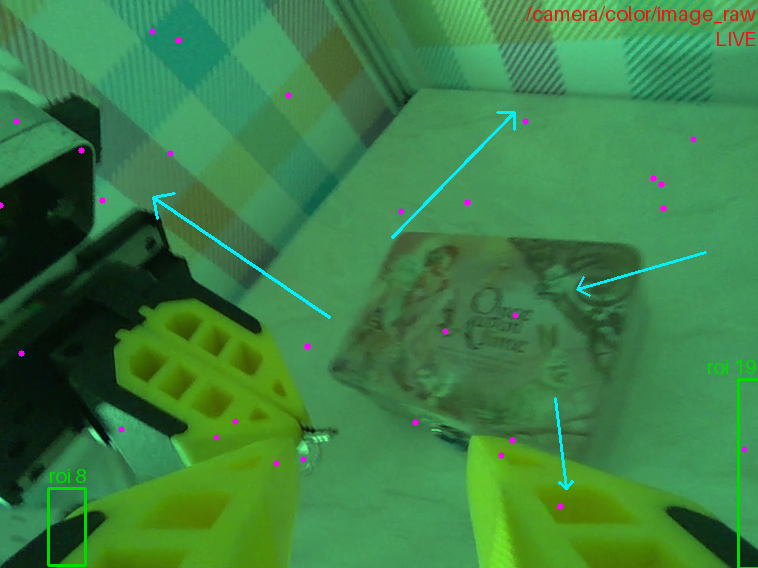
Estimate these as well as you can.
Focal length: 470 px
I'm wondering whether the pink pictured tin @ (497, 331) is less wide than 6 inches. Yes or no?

No

